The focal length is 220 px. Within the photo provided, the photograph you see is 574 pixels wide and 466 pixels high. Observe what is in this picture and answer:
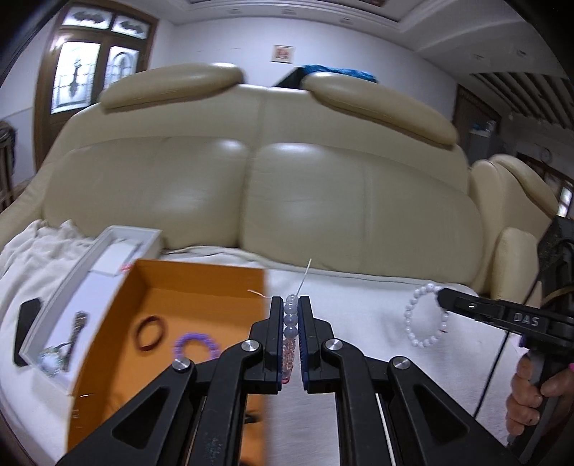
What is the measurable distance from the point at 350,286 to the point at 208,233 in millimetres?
297

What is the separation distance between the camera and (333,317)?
32.1cm

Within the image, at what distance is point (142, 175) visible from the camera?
404 millimetres

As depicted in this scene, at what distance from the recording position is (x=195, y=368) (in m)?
0.064

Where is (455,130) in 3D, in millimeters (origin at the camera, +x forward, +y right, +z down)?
(488, 550, -376)

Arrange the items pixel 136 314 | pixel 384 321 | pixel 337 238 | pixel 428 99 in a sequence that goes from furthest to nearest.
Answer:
1. pixel 428 99
2. pixel 337 238
3. pixel 384 321
4. pixel 136 314

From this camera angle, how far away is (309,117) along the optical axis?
50.2cm

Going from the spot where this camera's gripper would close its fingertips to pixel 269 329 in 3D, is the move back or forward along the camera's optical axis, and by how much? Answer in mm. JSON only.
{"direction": "back", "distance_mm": 42}

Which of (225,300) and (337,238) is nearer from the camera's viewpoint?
(225,300)

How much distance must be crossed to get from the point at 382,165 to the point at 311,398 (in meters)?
0.470

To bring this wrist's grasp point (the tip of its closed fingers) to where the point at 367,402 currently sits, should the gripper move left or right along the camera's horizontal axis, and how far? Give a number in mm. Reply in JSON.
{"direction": "right", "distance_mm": 22}

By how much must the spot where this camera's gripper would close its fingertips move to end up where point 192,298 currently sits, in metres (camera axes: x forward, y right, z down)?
(0.166, -0.139, 0.042)

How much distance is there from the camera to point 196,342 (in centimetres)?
23.9

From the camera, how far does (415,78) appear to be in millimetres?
2533

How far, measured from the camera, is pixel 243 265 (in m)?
0.402

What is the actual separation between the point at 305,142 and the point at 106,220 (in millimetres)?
521

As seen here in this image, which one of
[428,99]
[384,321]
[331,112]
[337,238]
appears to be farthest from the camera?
[428,99]

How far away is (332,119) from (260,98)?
0.202 metres

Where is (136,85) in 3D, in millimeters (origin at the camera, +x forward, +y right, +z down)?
(417, -462, -491)

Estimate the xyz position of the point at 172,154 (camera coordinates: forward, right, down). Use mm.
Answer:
(432, -267, -213)

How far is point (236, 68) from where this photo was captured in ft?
1.586

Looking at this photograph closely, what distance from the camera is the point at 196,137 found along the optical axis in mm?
478

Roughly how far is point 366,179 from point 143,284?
17.95 inches

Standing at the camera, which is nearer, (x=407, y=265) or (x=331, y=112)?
(x=407, y=265)

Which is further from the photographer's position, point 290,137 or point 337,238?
point 290,137

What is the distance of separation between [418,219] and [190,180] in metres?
0.500

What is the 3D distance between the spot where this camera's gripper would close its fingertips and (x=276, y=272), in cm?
26.7
